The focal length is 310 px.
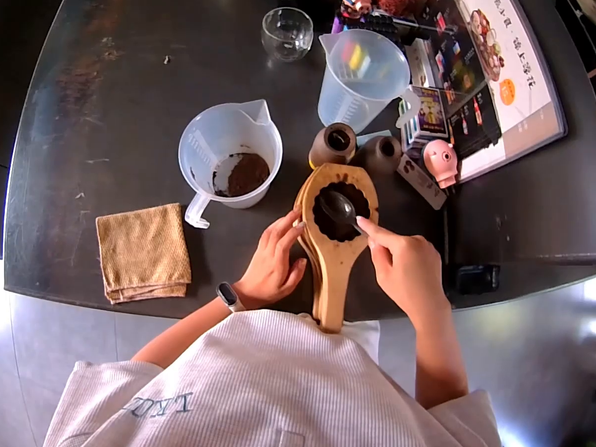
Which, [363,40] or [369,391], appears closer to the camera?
[369,391]

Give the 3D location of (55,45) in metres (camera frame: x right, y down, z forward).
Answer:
(-0.556, -0.430, 0.462)

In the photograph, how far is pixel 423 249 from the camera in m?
0.309

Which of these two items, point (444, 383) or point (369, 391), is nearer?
point (369, 391)

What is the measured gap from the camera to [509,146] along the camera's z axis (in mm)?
316

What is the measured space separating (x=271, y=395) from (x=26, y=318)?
180.3cm

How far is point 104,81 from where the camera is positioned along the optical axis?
0.465 meters

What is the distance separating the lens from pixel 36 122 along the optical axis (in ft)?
1.464

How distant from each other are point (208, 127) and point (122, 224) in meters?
0.231

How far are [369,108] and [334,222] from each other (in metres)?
0.238

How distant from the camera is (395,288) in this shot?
0.314m

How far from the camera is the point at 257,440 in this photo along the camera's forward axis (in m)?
0.196

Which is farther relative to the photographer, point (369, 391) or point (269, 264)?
point (269, 264)

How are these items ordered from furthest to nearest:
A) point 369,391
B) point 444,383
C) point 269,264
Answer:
point 269,264
point 444,383
point 369,391

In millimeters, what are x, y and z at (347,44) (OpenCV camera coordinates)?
(100, -312, 473)

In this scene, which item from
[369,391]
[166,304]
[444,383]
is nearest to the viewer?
[369,391]

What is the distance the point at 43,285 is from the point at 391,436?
604 mm

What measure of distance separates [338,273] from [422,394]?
0.204m

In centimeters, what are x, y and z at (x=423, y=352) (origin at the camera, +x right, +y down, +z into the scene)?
(15.0, 14.7, 31.2)

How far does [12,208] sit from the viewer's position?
1.390ft

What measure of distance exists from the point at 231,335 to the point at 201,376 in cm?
9.6

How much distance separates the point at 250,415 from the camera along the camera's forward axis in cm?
21.7

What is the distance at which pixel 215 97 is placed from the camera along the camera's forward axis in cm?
48.9
